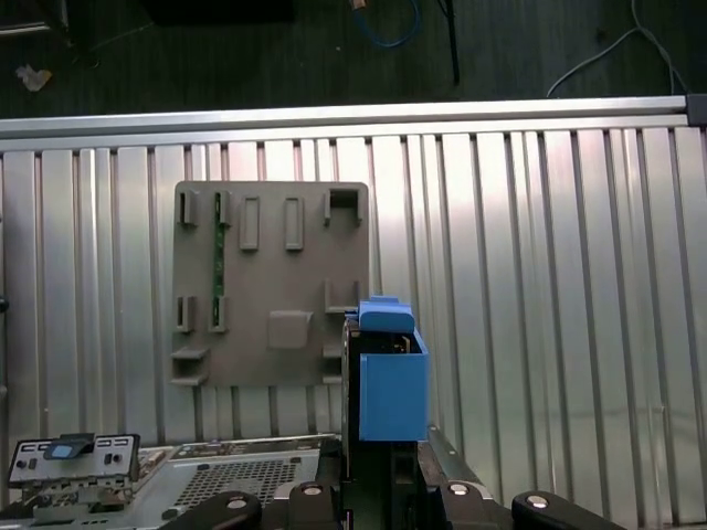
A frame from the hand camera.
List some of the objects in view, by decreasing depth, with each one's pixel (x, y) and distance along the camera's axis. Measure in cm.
blue cable: [359, 18]; 135.1 cm
crumpled paper scrap: [34, 81]; 127.2 cm
gray plastic tray: [266, 275]; 46.1 cm

